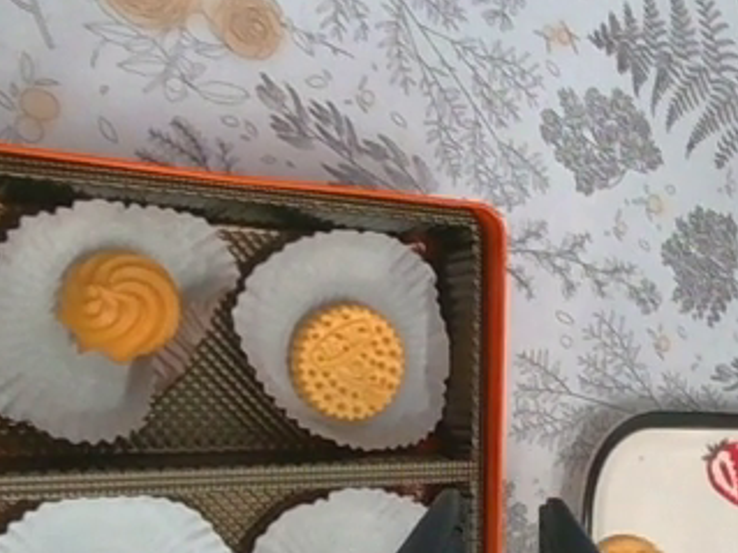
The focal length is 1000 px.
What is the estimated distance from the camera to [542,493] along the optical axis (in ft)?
1.532

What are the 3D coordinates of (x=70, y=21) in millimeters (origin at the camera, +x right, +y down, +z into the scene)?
(-107, -92, 398)

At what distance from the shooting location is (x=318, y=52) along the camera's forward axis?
437 mm

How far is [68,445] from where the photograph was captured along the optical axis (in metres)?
0.373

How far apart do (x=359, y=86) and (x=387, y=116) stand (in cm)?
1.7

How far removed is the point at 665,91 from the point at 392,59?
0.157 m

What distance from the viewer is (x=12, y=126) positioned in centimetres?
38.6

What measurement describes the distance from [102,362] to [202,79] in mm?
120

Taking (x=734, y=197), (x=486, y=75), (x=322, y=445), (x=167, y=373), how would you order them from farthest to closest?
(x=734, y=197) > (x=486, y=75) > (x=322, y=445) > (x=167, y=373)

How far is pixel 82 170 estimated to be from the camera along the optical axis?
0.351m

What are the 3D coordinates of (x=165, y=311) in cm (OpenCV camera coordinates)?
(-7.2, 1.4, 37.5)

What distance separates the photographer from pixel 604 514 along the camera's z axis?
1.564 ft

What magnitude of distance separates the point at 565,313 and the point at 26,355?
0.242 meters

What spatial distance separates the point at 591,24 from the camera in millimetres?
499

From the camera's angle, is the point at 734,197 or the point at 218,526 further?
the point at 734,197

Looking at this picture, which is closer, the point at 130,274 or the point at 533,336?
the point at 130,274

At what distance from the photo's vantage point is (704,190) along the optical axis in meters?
0.523

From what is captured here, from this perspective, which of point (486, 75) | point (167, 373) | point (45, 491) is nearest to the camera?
point (45, 491)

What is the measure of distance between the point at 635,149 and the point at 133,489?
0.297 m

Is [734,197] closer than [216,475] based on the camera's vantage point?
No

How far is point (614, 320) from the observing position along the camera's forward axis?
49.2 centimetres

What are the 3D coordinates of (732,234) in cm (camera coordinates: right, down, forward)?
(19.9, -2.4, 52.9)

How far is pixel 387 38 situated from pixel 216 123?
8.8cm
